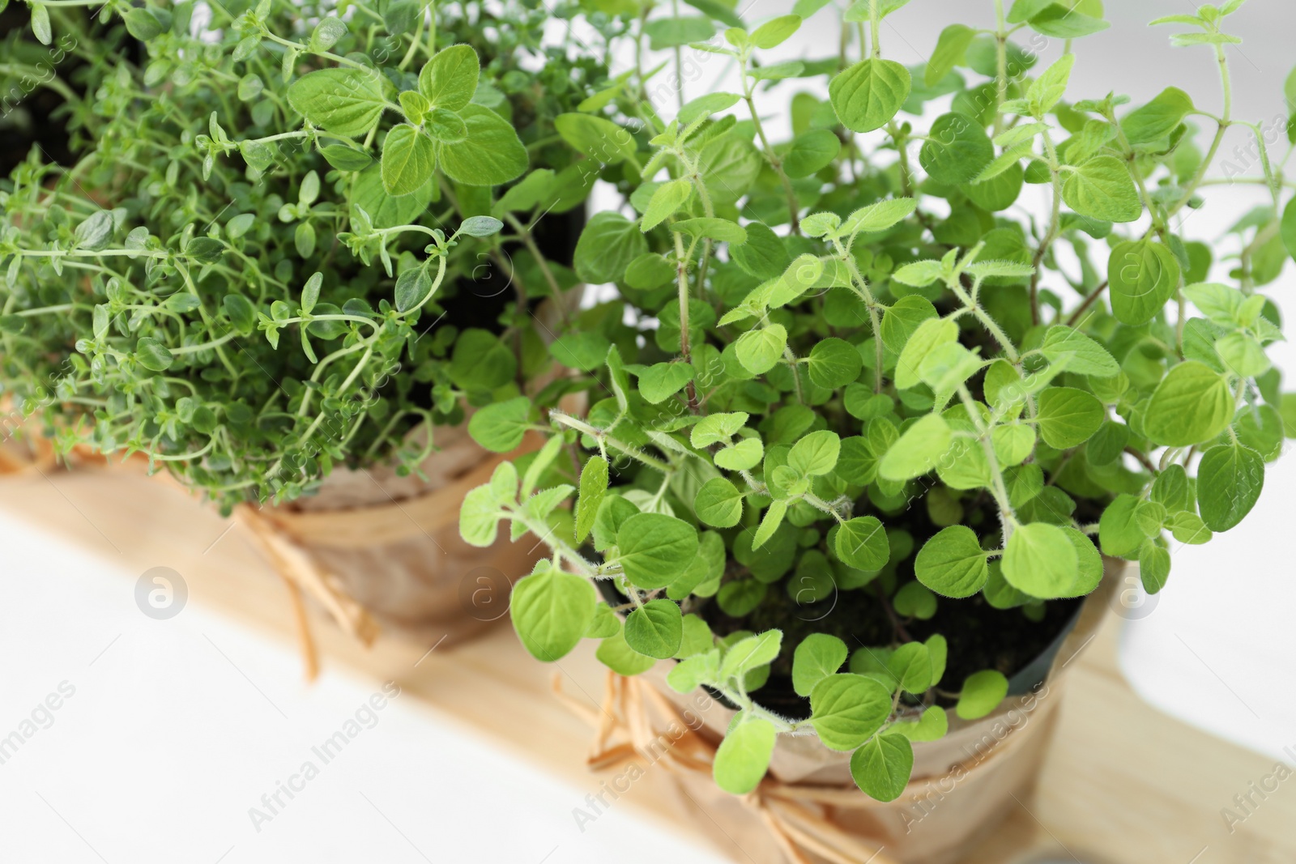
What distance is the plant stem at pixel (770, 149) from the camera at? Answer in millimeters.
380 mm
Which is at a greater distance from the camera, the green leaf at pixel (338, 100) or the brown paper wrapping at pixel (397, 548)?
the brown paper wrapping
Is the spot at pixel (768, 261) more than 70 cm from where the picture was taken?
no
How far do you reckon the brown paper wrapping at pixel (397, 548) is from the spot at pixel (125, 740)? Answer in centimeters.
14.8 cm
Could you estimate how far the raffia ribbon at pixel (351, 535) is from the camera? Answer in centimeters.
46.4 cm
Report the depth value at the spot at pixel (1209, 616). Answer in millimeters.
531 mm
